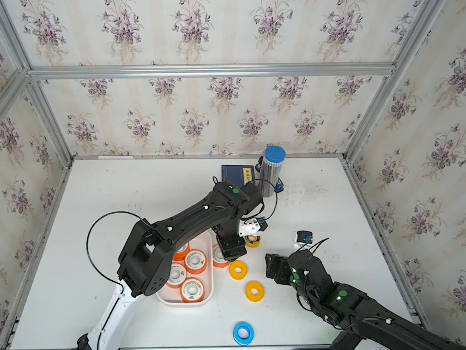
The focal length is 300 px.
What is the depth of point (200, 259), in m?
0.918
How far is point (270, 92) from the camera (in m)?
1.071
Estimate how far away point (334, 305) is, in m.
0.594
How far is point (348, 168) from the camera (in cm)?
125.6
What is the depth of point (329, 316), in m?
0.592
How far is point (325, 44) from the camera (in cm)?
93.8
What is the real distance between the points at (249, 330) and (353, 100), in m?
0.876
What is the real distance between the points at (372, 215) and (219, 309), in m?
0.695
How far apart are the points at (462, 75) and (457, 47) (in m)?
0.077
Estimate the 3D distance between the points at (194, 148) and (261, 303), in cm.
66.1
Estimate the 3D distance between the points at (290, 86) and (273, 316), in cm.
76.5
